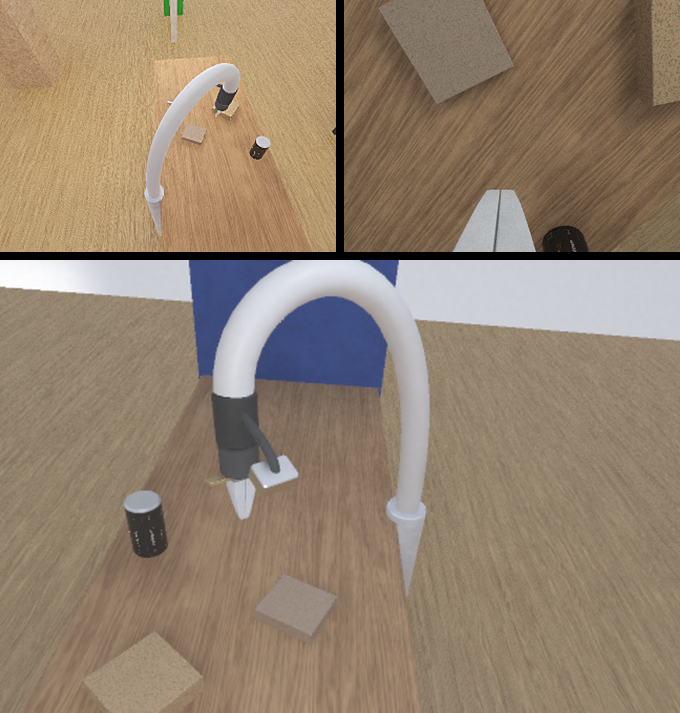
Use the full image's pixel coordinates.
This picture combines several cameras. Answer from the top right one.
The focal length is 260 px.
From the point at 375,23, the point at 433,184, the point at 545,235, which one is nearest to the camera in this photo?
the point at 375,23

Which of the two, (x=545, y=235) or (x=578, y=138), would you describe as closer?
(x=578, y=138)

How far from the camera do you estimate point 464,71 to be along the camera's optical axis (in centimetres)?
28.7

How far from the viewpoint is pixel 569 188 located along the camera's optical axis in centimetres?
37.6

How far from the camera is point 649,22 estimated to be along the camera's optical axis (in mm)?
269

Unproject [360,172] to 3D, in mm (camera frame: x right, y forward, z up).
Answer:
(-207, 358, -63)

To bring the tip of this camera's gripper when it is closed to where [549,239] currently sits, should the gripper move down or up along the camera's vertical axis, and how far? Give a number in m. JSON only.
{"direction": "down", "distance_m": 0.128}

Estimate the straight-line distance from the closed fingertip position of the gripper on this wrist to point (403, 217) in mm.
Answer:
300

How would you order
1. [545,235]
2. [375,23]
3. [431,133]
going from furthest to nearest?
[545,235]
[431,133]
[375,23]

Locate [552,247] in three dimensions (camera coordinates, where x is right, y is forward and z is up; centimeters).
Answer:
(5.7, 36.7, -17.0)

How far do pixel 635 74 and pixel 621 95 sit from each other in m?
0.030

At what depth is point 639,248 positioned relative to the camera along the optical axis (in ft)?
5.101

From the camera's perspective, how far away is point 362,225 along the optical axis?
0.390 metres

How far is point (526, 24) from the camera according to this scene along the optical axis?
298 millimetres

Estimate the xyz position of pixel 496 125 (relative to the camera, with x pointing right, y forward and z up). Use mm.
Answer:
(-20, 340, 0)

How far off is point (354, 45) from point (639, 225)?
46.1 centimetres

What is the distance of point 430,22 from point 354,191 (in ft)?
0.857

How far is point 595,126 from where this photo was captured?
13.52 inches

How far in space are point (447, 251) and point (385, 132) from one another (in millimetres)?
212

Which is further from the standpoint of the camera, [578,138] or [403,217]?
[403,217]

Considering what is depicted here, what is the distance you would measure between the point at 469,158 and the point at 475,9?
0.615ft

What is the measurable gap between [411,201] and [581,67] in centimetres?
29.6

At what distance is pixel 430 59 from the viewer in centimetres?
28.2

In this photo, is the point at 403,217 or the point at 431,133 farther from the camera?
the point at 403,217

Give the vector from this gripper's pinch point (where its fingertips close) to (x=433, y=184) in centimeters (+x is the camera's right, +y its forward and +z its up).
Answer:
(-10.4, 21.9, -4.4)

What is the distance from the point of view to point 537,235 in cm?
40.4

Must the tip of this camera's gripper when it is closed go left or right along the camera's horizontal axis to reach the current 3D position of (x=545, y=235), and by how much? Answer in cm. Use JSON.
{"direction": "right", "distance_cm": 5.7}
